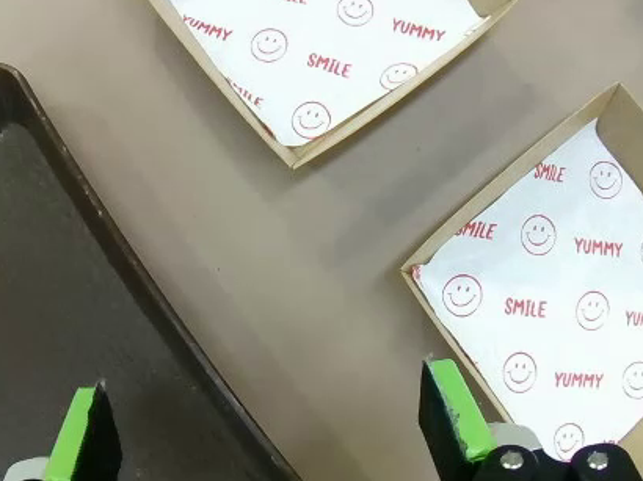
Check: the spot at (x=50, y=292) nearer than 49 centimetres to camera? yes
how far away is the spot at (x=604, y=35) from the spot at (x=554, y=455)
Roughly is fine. around 21 centimetres
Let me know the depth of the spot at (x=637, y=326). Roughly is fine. around 24 centimetres
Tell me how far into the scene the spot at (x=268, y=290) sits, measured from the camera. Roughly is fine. around 25 centimetres
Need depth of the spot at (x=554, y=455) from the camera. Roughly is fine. around 23 centimetres
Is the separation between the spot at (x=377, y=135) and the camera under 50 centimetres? yes
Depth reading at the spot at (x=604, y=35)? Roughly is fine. around 25 centimetres
